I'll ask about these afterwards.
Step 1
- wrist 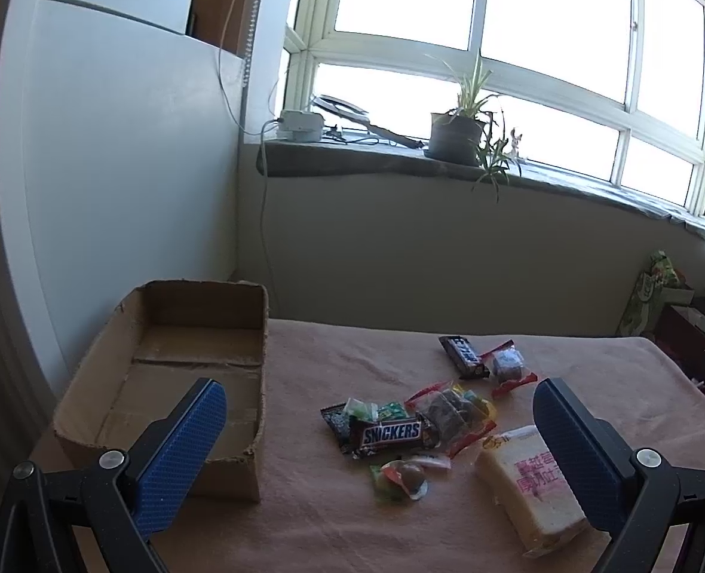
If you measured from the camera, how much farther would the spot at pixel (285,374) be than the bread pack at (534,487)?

by 16.1 centimeters

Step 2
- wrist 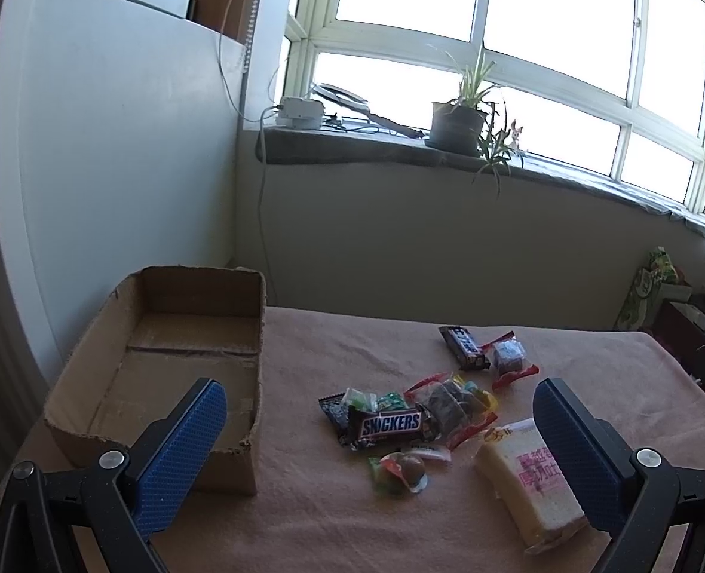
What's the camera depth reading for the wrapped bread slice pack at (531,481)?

I'd estimate 22.9 centimeters.

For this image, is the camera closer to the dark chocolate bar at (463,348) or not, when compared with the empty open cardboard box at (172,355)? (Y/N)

N

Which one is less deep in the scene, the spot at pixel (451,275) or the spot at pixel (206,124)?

Closer: the spot at pixel (206,124)

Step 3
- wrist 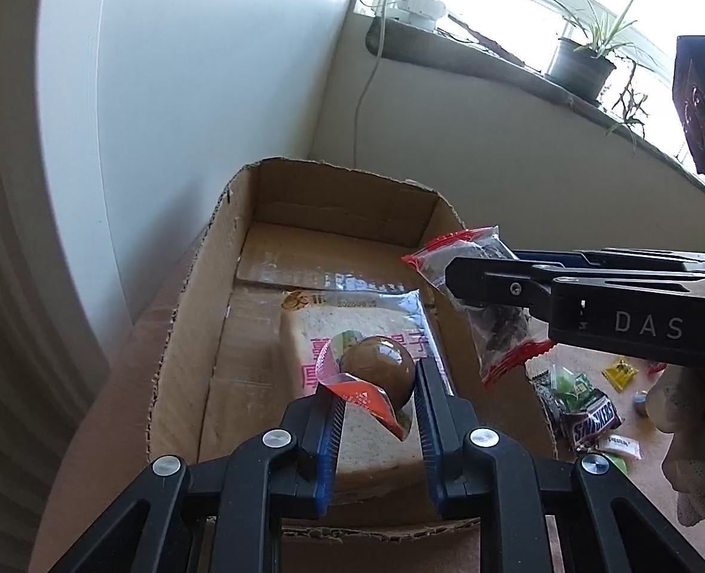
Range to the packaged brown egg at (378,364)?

I'd say 11.2 centimeters.

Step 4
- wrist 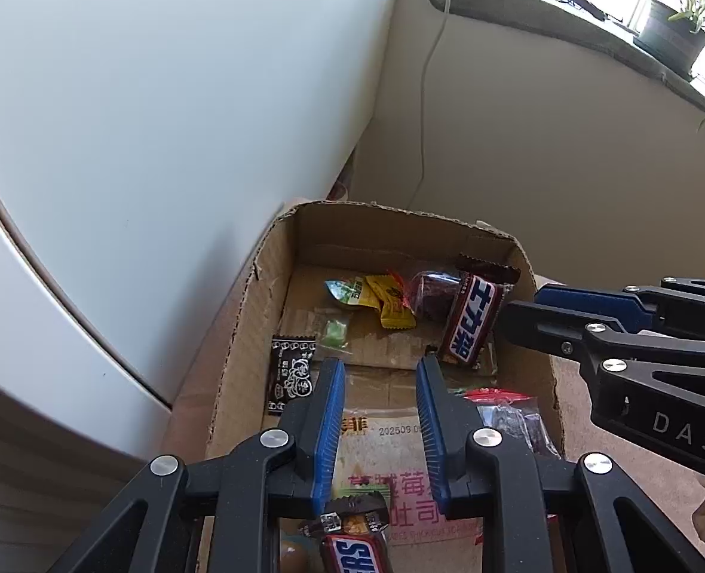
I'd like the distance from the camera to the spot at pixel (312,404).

Somewhere near 9.3 centimeters.

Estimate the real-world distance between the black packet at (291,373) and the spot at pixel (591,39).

65.0 centimeters

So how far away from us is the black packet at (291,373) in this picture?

Roughly 22.4 centimeters.

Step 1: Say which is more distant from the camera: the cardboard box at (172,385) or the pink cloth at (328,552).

I think the cardboard box.

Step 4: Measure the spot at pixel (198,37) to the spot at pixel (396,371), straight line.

Best guess: 22.5 centimeters.

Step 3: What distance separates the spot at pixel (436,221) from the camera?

About 30.7 centimeters from the camera.

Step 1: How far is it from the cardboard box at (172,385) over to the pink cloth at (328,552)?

~23.0 centimeters

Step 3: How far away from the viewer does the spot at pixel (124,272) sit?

Estimated at 19.2 centimeters.

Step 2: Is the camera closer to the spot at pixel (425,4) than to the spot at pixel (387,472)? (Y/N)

N

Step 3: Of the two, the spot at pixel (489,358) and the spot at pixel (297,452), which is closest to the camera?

Looks like the spot at pixel (297,452).

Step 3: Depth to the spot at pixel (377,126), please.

Roughly 68.9 centimeters from the viewpoint.

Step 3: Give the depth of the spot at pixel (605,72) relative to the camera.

54.9 centimeters, roughly.

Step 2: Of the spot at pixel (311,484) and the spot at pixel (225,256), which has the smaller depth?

The spot at pixel (311,484), I think.

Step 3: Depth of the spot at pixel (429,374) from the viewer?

Roughly 11.0 centimeters.

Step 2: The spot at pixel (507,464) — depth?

Estimated at 24.6 centimeters.

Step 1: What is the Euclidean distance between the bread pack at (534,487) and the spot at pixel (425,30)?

Best guess: 166.3 centimeters.

